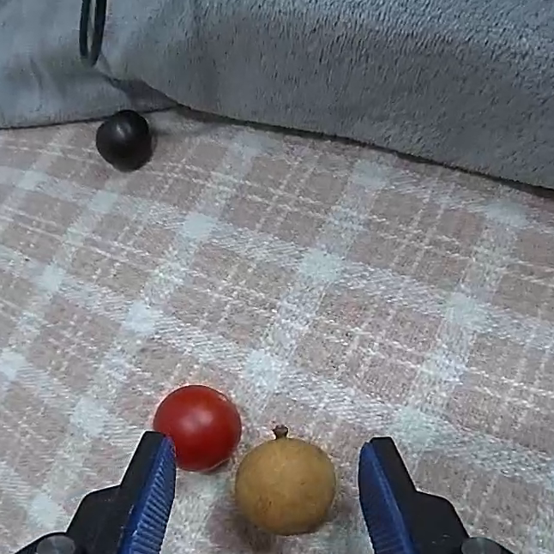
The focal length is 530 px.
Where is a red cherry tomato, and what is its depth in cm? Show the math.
Pixel: (202, 422)
Edge pixels: (176, 390), (224, 462)
Size in pixels = √((224 − 176)² + (462 − 390)²) = 87 px
Actual size ≈ 2.4 cm
Distance = focal length × actual size / size in pixels = 530 × 2.4 / 87 = 14.6 cm
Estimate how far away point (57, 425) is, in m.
0.176
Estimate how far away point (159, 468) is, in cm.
11.0
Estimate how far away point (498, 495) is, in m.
0.130
